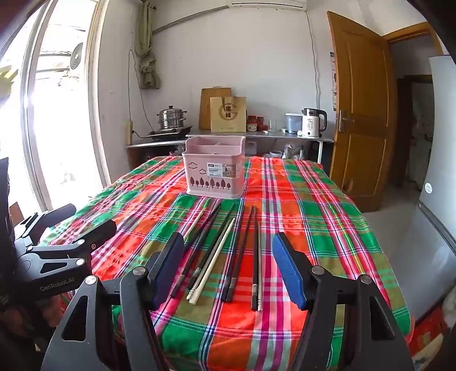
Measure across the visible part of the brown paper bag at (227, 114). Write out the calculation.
Real size: about 30.6 cm
Edges: (210, 114), (246, 114)
Size in pixels = 246 - 210 = 36 px
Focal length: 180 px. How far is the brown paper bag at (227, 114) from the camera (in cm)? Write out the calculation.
Distance from the camera = focal length * real size / size in pixels = 180 * 30.6 / 36 = 153.0 cm
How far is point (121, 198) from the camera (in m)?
0.441
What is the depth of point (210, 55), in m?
1.407
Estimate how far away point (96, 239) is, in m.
0.113
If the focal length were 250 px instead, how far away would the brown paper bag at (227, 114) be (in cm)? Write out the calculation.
Distance from the camera = focal length * real size / size in pixels = 250 * 30.6 / 36 = 212.5 cm
